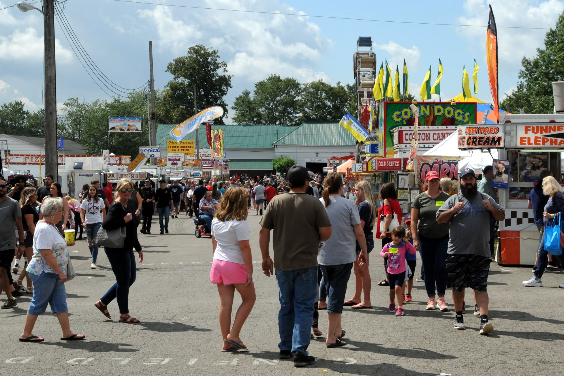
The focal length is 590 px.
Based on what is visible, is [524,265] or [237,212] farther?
[524,265]

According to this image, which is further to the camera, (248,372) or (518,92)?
(518,92)

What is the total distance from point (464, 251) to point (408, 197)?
42.6 feet

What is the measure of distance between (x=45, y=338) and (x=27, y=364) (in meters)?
1.10

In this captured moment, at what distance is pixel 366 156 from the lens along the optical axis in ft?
103

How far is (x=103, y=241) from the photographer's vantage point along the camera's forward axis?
6.99m

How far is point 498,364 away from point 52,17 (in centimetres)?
1558

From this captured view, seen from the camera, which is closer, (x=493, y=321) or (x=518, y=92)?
(x=493, y=321)

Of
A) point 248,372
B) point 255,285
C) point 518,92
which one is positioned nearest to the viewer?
point 248,372

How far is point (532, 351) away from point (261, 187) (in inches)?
923

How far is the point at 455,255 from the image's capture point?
648cm

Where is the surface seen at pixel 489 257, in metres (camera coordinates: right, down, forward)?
(2.24, 0.75, 6.40)

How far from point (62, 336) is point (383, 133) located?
20631mm

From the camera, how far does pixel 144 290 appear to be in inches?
372

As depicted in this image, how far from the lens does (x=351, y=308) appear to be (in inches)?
307

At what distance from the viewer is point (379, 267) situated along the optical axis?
11.6 meters

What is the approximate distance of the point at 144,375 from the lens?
499 centimetres

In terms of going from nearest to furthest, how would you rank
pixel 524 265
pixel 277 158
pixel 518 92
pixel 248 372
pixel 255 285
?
pixel 248 372
pixel 255 285
pixel 524 265
pixel 518 92
pixel 277 158

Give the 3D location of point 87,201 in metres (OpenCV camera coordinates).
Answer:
(-4.10, 0.28, 12.50)

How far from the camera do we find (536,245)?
11.2 metres

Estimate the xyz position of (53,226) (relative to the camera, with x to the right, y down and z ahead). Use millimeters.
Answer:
(-2467, 418, 6380)

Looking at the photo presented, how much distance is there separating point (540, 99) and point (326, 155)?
32.2 m

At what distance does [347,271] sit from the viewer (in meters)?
5.88
